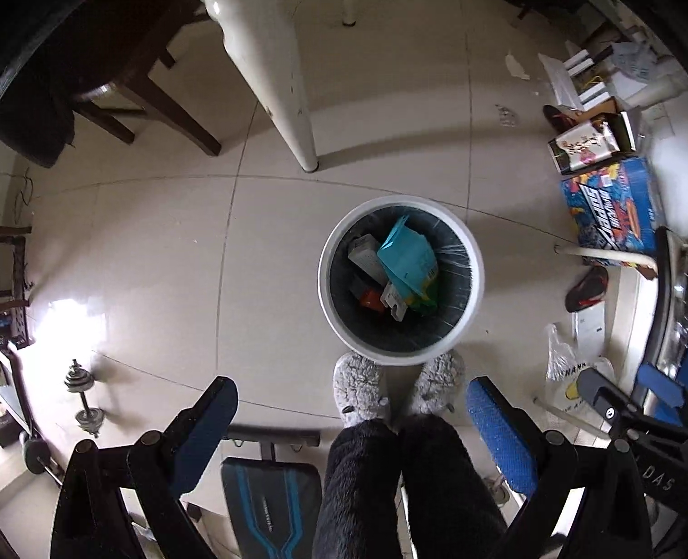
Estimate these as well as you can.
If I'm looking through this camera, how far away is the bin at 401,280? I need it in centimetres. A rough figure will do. Approximately 47 centimetres.
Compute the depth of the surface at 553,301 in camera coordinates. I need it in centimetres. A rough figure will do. It's 67 centimetres away.
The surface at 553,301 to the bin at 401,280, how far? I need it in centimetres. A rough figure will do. About 57 centimetres apart.
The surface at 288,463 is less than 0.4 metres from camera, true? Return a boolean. False
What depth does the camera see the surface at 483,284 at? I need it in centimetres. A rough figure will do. About 39 centimetres from the camera.
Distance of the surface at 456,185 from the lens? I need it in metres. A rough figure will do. I'd say 0.65 metres.
